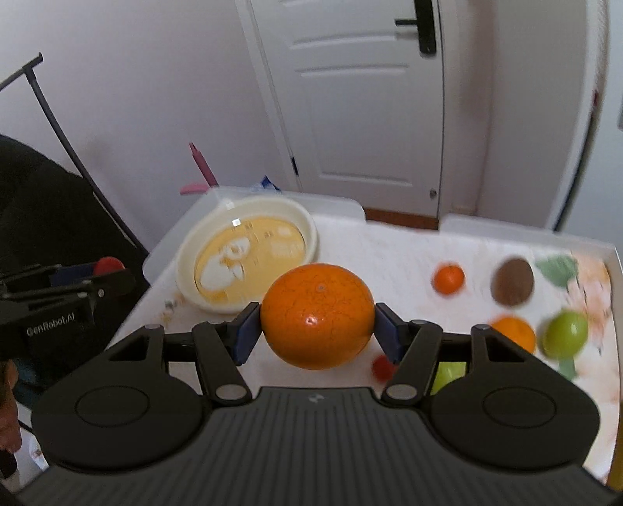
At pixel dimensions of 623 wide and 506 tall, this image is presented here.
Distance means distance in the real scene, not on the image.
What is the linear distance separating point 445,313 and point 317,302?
8.74 inches

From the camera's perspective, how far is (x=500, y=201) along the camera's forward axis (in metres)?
0.718

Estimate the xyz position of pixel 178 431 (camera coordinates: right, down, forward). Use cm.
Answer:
(-2.6, 3.6, 4.2)

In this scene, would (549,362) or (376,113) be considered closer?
(549,362)

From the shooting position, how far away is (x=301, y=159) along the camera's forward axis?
1463mm

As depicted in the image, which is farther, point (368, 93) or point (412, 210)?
point (412, 210)

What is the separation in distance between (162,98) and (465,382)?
40.54 inches

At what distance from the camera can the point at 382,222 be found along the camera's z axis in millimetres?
1453

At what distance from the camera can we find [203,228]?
42.0 centimetres

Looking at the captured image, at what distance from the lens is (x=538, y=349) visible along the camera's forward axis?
221 millimetres

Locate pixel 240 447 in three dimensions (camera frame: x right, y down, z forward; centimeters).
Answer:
(-1.3, 3.6, 4.0)

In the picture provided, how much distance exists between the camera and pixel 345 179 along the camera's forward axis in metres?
1.459

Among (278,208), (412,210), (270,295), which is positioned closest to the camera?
(270,295)

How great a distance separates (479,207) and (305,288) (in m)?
1.278

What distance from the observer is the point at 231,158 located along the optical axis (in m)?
1.157

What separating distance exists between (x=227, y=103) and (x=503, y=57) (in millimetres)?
1021

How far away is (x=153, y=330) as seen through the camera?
8.2cm

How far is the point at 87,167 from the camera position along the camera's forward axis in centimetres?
59.4

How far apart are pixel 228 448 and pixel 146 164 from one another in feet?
3.125

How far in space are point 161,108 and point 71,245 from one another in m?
0.555

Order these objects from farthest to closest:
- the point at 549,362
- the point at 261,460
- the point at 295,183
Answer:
1. the point at 295,183
2. the point at 549,362
3. the point at 261,460

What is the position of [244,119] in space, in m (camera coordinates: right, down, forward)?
(-0.310, -0.535, 1.171)

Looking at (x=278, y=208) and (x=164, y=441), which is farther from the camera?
(x=278, y=208)
